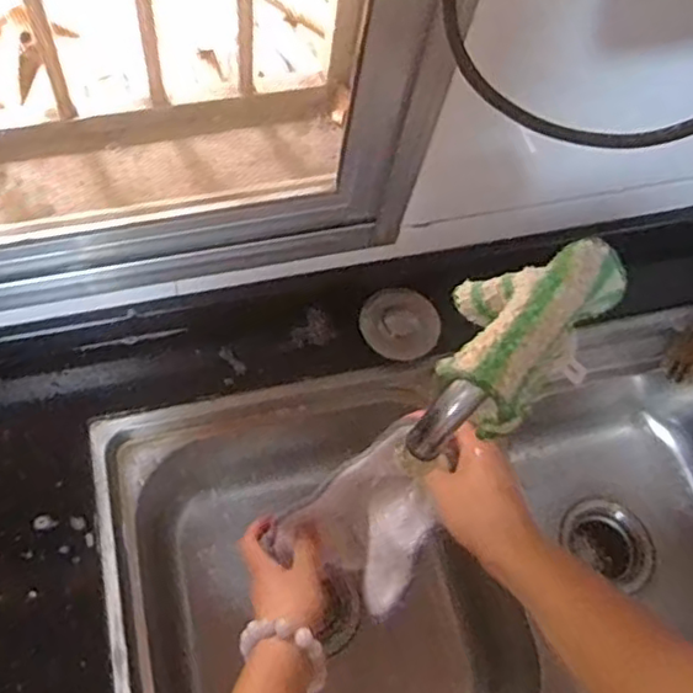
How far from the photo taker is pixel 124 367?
74.8 centimetres

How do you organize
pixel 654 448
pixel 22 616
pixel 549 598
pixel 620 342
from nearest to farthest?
pixel 549 598 < pixel 22 616 < pixel 620 342 < pixel 654 448

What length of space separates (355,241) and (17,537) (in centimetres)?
42.4

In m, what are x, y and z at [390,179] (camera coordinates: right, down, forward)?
(0.037, -0.153, 0.651)

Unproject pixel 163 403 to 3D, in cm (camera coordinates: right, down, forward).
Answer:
(-19.3, 5.6, 74.9)

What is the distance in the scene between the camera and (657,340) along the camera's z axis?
85.9 centimetres

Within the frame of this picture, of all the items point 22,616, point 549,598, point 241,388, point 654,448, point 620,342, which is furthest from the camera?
point 654,448

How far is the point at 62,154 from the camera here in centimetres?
74.5

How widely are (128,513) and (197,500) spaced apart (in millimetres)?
162

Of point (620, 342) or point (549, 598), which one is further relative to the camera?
point (620, 342)

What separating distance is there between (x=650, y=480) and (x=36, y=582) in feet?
2.333

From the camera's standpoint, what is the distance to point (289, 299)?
2.498 ft

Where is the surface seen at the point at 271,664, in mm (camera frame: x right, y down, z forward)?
(-55, 219, 527)

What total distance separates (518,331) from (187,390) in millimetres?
431

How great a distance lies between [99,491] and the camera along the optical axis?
69.5cm

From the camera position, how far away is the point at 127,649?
25.45 inches

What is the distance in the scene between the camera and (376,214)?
69.7cm

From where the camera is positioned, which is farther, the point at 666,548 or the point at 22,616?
the point at 666,548

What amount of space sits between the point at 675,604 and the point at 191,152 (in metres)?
0.755

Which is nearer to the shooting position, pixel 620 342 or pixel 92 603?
pixel 92 603

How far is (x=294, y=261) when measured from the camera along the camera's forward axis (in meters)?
0.745

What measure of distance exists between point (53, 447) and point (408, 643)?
441 mm

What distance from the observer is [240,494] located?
2.950 feet
